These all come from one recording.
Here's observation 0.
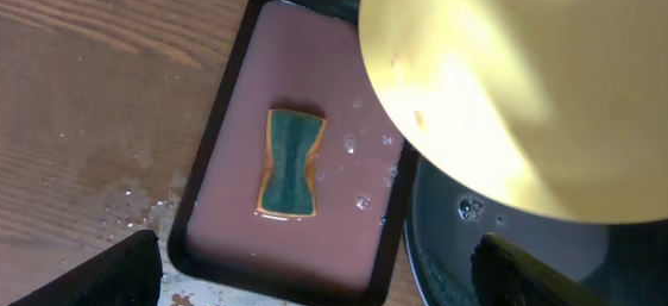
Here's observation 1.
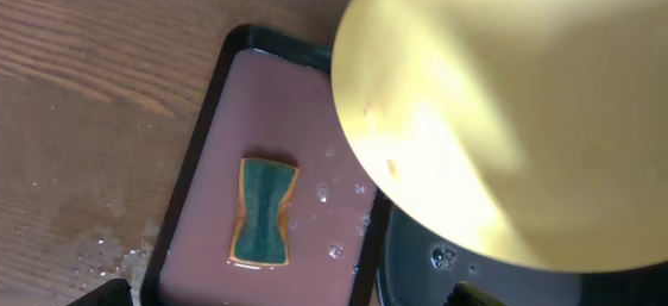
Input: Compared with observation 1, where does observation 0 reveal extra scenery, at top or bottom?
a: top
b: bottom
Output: b: bottom
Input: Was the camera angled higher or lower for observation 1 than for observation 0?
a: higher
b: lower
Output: a: higher
